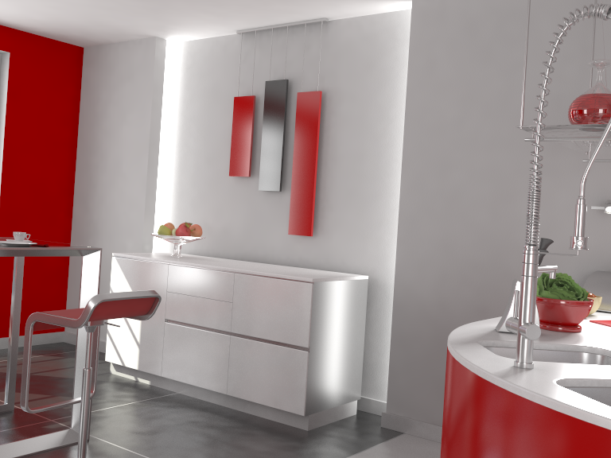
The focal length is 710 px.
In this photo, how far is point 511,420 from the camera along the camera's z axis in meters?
1.61

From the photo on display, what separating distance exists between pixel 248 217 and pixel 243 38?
1368mm

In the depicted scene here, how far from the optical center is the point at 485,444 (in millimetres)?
1718

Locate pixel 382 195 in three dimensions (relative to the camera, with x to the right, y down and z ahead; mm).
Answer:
(497, -220, 4570)

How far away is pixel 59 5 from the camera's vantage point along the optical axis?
4.90 m

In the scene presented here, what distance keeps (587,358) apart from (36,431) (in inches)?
112

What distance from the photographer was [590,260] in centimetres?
360

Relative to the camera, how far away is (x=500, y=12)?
12.8 feet

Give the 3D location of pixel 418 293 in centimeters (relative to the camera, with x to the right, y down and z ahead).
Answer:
(66, 38, 417)

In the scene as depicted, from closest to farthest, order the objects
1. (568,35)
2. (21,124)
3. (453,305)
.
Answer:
(568,35) → (453,305) → (21,124)

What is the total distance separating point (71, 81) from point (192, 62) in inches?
47.6

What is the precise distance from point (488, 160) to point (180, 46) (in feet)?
9.70

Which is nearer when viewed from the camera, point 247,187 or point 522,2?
point 522,2

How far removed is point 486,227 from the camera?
12.9 ft

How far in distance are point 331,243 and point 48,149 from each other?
2743 mm

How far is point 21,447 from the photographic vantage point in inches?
135

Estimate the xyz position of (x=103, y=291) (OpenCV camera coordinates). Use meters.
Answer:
(-1.69, 0.52, 5.91)

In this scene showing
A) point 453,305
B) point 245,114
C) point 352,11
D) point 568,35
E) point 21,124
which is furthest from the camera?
point 21,124

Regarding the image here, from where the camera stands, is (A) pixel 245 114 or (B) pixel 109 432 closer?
(B) pixel 109 432

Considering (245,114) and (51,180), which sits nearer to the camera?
(245,114)

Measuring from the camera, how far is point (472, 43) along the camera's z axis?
400cm

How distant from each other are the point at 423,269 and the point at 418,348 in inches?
18.2

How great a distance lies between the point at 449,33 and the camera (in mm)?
4083
